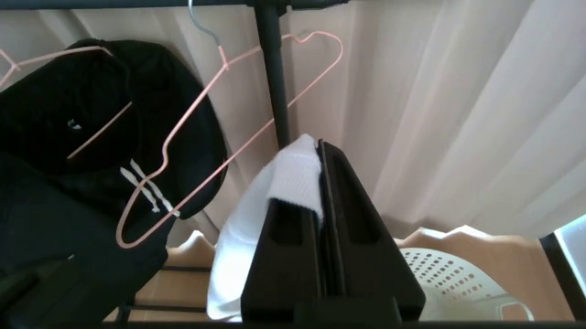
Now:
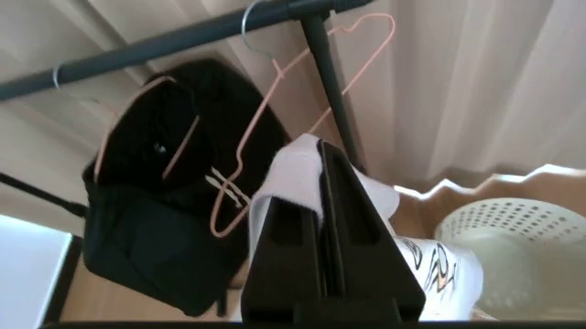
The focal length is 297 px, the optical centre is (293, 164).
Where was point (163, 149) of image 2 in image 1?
[78, 127]
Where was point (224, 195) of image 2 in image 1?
[140, 194]
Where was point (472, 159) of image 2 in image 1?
[405, 209]
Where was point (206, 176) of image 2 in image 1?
[122, 169]
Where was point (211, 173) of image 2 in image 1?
[128, 165]
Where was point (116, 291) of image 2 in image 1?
out of view
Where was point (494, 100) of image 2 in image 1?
[431, 154]
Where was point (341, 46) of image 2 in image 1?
[299, 67]
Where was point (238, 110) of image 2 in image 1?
[180, 106]
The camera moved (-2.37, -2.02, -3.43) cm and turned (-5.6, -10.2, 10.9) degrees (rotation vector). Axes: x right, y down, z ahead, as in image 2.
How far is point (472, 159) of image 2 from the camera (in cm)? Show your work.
Match in image 1: (405, 209)
Lens distortion: small
Without the rotation = (405, 209) rotated by (5.6, 10.2, -10.9) degrees = (474, 153)
Parallax in y = 153 − 159 = -6 px, too small to triangulate
Depth ≈ 104.3 cm
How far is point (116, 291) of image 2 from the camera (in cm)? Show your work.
Match in image 1: out of view, so can't triangulate
Depth ≈ 148.5 cm
